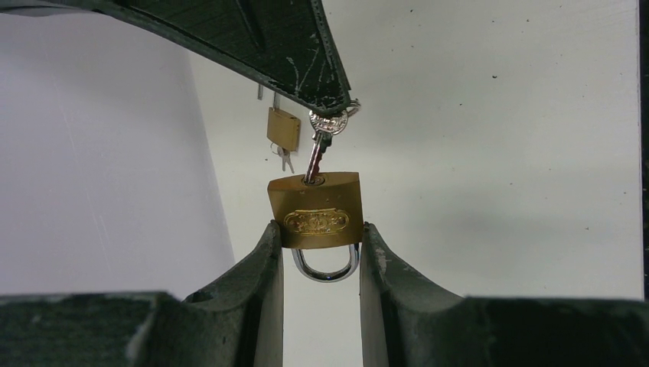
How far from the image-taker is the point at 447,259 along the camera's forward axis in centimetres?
37.4

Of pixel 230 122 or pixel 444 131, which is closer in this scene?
pixel 444 131

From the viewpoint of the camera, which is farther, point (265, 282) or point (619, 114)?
point (619, 114)

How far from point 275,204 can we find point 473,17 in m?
0.271

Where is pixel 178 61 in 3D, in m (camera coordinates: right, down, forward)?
(-0.329, -0.269, 0.716)

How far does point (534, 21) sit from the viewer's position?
0.866 feet

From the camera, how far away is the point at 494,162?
0.312 metres

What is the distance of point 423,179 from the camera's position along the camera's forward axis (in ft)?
1.215

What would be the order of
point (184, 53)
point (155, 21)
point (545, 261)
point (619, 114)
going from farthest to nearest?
1. point (184, 53)
2. point (545, 261)
3. point (619, 114)
4. point (155, 21)

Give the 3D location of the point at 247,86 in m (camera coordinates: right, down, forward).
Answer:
(-0.142, -0.171, 0.571)

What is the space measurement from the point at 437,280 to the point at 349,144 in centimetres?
20.0

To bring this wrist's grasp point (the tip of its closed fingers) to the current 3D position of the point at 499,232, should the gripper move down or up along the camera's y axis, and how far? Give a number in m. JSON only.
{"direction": "down", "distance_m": 0.029}

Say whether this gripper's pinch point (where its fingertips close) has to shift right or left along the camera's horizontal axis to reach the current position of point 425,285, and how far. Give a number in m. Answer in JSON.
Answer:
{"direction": "right", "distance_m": 0.025}

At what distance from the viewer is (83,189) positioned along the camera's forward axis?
0.605 m

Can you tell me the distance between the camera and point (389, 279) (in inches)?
3.21

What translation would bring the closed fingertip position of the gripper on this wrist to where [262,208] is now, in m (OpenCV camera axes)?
(-0.127, 0.027, 0.484)

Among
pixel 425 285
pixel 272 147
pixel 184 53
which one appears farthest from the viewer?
pixel 184 53

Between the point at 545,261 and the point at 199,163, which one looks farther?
the point at 199,163

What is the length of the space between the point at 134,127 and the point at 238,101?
23.8cm

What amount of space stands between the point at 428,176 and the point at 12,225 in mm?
661

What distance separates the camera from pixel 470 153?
0.327 meters

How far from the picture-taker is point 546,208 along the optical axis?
0.290 metres

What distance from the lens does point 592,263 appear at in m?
0.276

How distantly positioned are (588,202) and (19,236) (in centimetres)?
78.5

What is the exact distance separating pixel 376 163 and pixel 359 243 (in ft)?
0.919

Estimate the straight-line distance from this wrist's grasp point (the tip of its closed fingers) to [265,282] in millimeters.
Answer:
68

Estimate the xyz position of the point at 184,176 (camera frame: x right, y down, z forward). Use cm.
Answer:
(-32.0, -1.9, 72.6)
